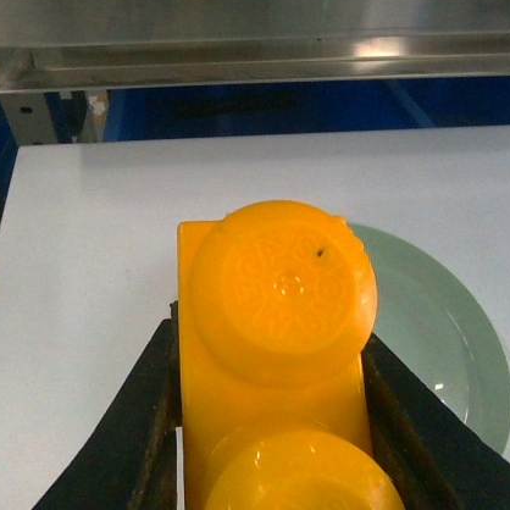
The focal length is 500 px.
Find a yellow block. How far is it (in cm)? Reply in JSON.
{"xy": [278, 289], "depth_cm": 7.3}
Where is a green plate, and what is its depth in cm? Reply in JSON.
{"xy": [432, 321], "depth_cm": 30.8}
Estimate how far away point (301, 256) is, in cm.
7.4
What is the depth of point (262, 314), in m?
0.072
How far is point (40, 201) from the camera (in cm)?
37.1
